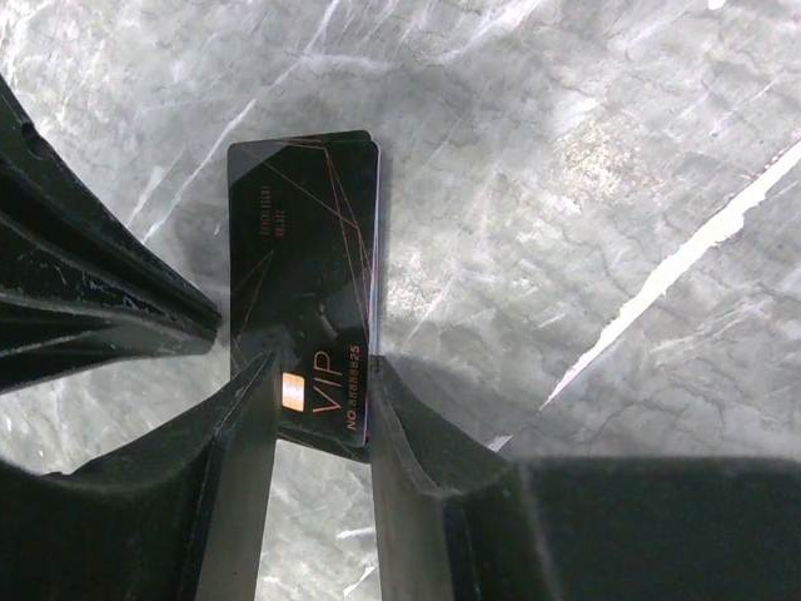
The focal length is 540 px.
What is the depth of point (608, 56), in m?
0.112
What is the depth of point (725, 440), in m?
0.109
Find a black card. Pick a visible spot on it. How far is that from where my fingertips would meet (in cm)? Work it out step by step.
Where the fingertips would meet: at (321, 366), depth ≈ 14.9 cm
Black card: at (301, 178), depth ≈ 15.7 cm
Ahead = object depth - fingertip depth = 15.7 - 14.9 = 0.8 cm
Right of the fingertips ≈ -0.6 cm
Down from the fingertips ≈ -5.3 cm
Distance = √(ahead² + right² + down²) = √(0.8² + (-0.6)² + (-5.3)²) = 5.4 cm
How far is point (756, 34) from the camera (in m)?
0.098
